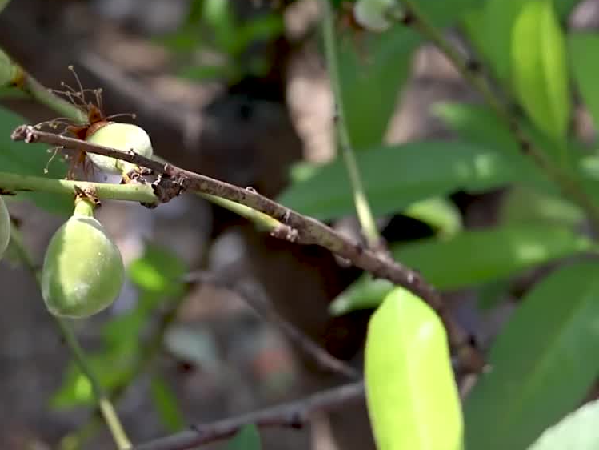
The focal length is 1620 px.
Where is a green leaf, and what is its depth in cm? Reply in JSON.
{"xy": [471, 260], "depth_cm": 39.6}
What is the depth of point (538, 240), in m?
0.394
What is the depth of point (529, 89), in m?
0.411
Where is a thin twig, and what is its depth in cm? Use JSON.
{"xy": [291, 219], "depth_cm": 27.5}
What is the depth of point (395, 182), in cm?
38.4
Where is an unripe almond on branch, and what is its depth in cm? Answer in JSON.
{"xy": [81, 267], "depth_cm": 25.8}
